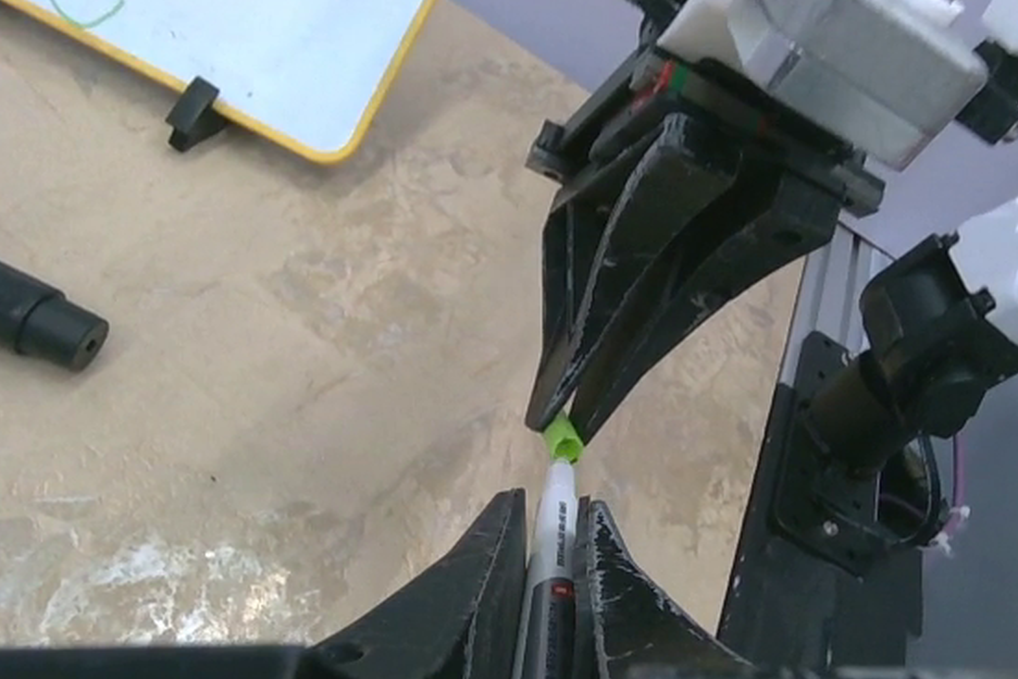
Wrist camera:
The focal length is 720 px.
Is the small black clip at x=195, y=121 more than 1.7 cm in width?
1) Yes
2) No
Answer:
1
Given that the small green marker cap at x=561, y=435 won't move, must the small black clip go left or right to reach it?
1) left
2) right
Answer:
2
Which is it in the photo: is the small black clip up or down from the small green marker cap at x=561, y=435?
1) up
2) down
Answer:
1
hey, quick one: if someone slid the small black clip over to the small green marker cap at x=561, y=435, would it be getting closer to the camera or farther from it?
1) closer
2) farther
Answer:
1
